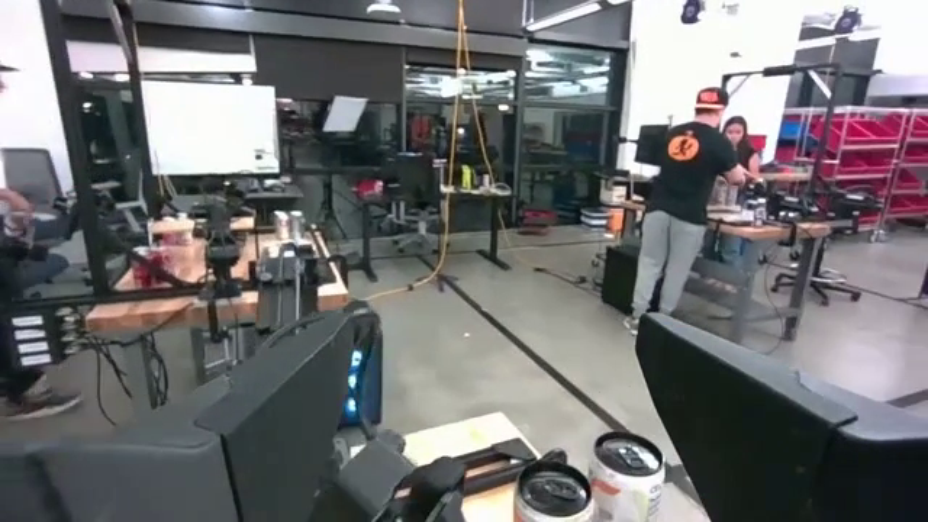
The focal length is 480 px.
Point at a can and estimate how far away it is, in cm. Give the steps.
Position in the image: (553, 486)
Endpoints: (516, 490), (590, 490)
Apparent span = 590 - 516 = 74 px
True span ~ 5.4 cm
Distance from the camera = focal length * true span / apparent span = 480 * 5.4 / 74 = 35.0 cm
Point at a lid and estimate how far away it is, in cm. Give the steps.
Position in the image: (627, 451)
Endpoints: (594, 451), (661, 457)
Apparent span = sqrt((661 - 594)**2 + (457 - 451)**2) = 67 px
True span ~ 5.3 cm
Distance from the camera = focal length * true span / apparent span = 480 * 5.3 / 67 = 38.0 cm
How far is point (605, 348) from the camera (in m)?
3.14
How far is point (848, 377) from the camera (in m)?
2.77
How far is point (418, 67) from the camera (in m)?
4.80
